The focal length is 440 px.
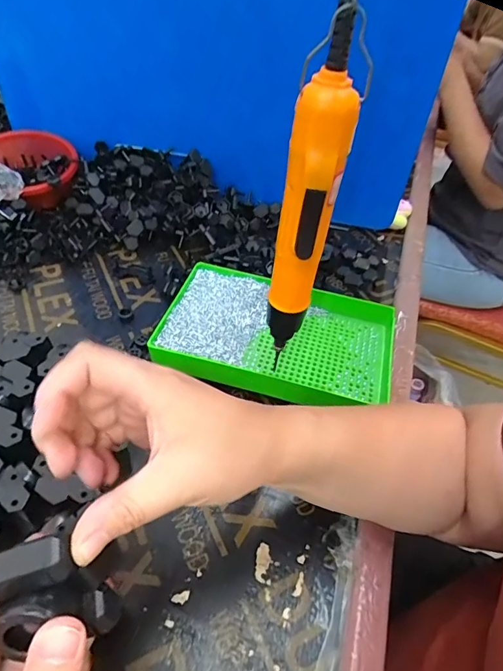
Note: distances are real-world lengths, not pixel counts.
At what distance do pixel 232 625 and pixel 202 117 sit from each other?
0.563m

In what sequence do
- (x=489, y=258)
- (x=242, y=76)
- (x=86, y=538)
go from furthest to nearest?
(x=489, y=258) > (x=242, y=76) > (x=86, y=538)

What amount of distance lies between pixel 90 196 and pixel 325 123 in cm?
47.7

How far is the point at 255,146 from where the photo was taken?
1.857ft

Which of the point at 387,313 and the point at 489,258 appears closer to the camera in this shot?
the point at 387,313

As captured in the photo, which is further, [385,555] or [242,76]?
[242,76]

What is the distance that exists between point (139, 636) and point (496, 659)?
0.226 m

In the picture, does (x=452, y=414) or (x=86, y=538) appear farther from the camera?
(x=452, y=414)

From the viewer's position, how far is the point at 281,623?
0.322m

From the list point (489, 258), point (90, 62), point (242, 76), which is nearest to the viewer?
point (242, 76)

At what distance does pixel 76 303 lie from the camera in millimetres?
532

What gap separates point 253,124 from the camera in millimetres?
529

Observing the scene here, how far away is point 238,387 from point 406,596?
11.57 inches

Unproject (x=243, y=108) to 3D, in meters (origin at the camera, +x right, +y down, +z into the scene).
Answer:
(-0.009, -0.268, 0.516)

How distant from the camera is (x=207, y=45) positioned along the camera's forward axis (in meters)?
0.480

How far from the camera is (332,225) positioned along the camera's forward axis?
0.688 metres

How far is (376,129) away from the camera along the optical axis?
0.548m

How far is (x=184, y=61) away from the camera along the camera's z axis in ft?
1.718

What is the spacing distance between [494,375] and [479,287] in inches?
9.06

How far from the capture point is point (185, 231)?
0.613 m

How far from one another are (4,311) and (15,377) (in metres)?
0.151

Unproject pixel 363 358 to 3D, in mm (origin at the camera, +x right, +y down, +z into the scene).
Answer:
(125, 26, 489)

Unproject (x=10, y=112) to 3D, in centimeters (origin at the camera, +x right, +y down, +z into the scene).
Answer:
(-36.4, -33.7, 66.8)
